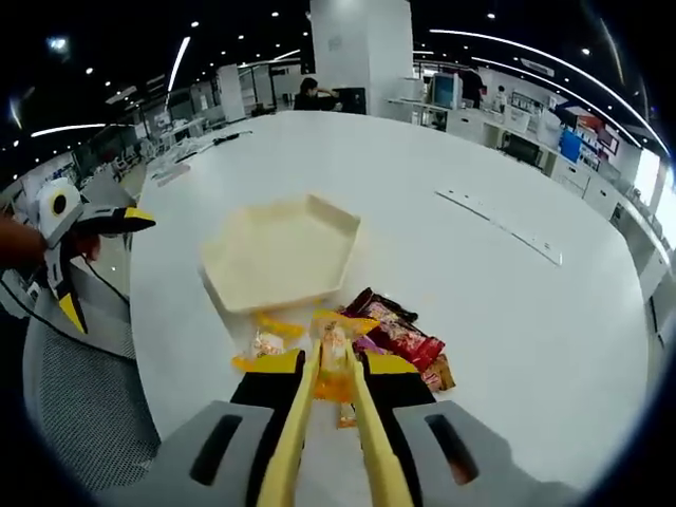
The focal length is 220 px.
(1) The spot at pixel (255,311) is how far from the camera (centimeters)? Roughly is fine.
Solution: The spot at pixel (255,311) appears at a camera distance of 22 cm.
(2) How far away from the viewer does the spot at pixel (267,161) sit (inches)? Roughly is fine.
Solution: The camera sees the spot at pixel (267,161) at a depth of 23 in.
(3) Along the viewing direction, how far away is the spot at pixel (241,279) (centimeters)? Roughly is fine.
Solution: The distance between the lens and the spot at pixel (241,279) is 27 cm.
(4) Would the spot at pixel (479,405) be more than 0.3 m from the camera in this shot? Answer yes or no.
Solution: no
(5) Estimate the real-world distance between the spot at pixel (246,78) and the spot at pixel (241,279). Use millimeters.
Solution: The spot at pixel (246,78) and the spot at pixel (241,279) sit about 6947 mm from each other.
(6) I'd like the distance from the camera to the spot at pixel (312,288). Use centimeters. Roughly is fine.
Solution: The distance from the camera to the spot at pixel (312,288) is 25 cm.
